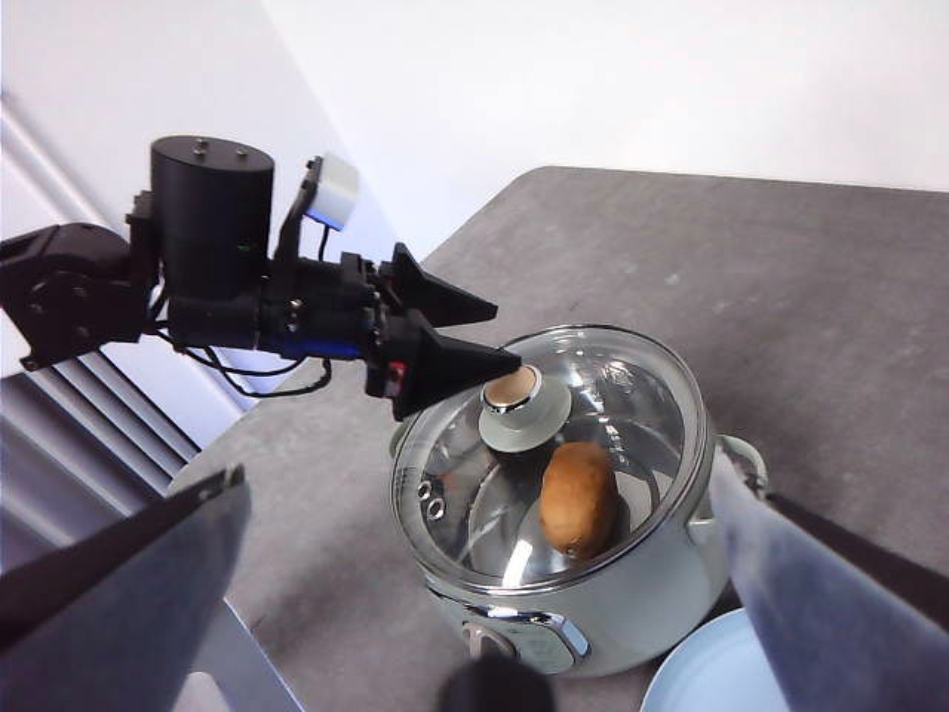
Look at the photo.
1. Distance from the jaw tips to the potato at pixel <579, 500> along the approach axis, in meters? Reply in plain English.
The approach depth from the fingertips to the potato at pixel <579, 500> is about 0.287 m.
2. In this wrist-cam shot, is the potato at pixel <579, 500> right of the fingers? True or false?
true
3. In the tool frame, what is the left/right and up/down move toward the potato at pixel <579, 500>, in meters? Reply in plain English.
In the gripper's frame, pointing the fingers straight at the potato at pixel <579, 500> calls for a shift of 0.066 m to the right and 0.195 m down.
